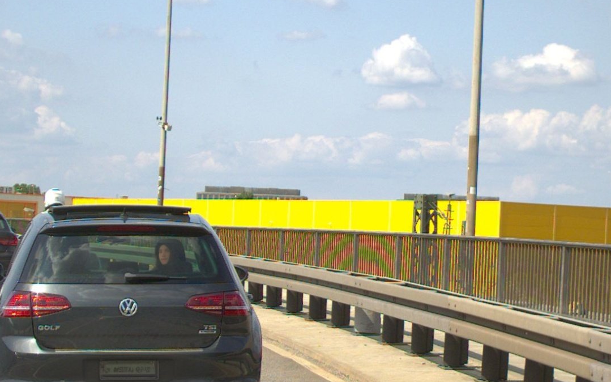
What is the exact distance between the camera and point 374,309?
67.2ft

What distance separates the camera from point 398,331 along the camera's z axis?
20.5 m

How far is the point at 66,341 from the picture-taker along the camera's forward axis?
11.2 m

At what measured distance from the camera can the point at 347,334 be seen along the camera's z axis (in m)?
20.2

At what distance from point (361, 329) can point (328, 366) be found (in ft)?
11.6

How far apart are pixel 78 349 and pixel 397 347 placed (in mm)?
7643

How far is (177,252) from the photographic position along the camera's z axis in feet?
36.9

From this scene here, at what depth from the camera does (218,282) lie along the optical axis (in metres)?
11.2

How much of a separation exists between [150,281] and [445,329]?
7.01m

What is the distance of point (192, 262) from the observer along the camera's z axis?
11.3m

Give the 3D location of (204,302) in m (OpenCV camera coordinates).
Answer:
(-0.59, 0.64, 11.26)

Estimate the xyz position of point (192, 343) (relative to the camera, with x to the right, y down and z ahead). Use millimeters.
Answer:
(-659, 881, 11261)

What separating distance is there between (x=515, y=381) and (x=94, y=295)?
492cm

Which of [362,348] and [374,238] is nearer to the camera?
[362,348]

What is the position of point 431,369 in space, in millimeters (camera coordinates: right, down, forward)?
(1066, 1503, 16477)

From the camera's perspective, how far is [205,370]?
444 inches

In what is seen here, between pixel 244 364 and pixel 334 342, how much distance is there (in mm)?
7950

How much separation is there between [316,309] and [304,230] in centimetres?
1247

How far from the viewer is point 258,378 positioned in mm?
11430
